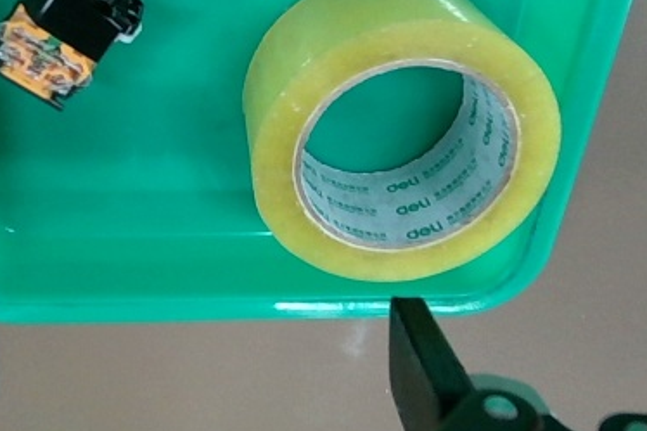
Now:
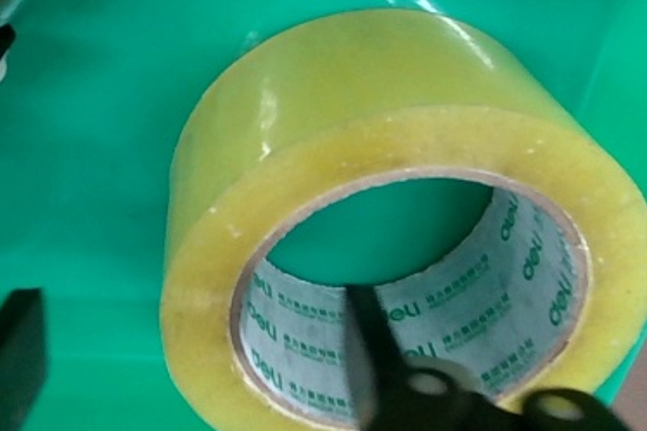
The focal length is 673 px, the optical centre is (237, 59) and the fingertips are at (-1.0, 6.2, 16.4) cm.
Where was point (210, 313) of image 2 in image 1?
[283, 164]
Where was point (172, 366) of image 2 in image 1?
[259, 205]
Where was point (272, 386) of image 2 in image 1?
[323, 219]
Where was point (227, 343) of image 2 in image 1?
[293, 186]
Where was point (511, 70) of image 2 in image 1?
[459, 3]
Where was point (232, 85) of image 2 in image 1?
[283, 27]
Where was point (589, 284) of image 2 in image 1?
[518, 133]
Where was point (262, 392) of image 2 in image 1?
[316, 221]
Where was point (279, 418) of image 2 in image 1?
[328, 239]
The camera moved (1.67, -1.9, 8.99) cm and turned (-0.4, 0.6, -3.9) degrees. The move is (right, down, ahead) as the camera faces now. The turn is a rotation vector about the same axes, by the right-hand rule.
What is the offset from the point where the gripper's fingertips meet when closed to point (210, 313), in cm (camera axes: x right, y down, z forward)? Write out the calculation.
In image 1: (283, 164)
Lens distortion: small
Corrected for the turn = (283, 164) rotated by (0.4, -0.6, 3.9) degrees = (269, 162)
Shift in y = 162 − 313 = -151 px
Pixels from centre = 162 − 59 = 103 px
Depth = (focal length × move down − pixels from centre × move ahead) / shift = (673 × (-1.9) − 103 × 8.99) / (-151) = (-1278.7 − 925.97) / (-151) = -2204.67 / (-151) = 14.6 cm
Right of the camera = (x − centre x) × depth / focal length = (210 − 237) × 14.6 / 673 = -0.6 cm
Down from the camera = (y − centre y) × depth / focal length = (313 − 59) × 14.6 / 673 = 5.5 cm
Offset = (right, down, depth) − fingertips = (-0.6, 5.5, 14.6) − (-1.0, 6.2, 16.4) = (0.4, -0.7, -1.8) cm
Is that point where the fingertips would close? yes
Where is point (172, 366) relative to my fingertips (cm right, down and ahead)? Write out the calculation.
In image 1: (259, 205)
Lens distortion: small
Corrected for the turn = (259, 205) rotated by (0.4, -0.6, 3.9) degrees = (242, 201)
Shift in y = 201 − 366 = -165 px
Pixels from centre = 201 − 59 = 142 px
Depth = (focal length × move down − pixels from centre × move ahead) / shift = (673 × (-1.9) − 142 × 8.99) / (-165) = (-1278.7 − 1276.58) / (-165) = -2555.28 / (-165) = 15.5 cm
Right of the camera = (x − centre x) × depth / focal length = (172 − 237) × 15.5 / 673 = -1.5 cm
Down from the camera = (y − centre y) × depth / focal length = (366 − 59) × 15.5 / 673 = 7.1 cm
Offset = (right, down, depth) − fingertips = (-1.5, 7.1, 15.5) − (-1.0, 6.2, 16.4) = (-0.5, 0.9, -0.9) cm
Is that point where the fingertips would close? yes
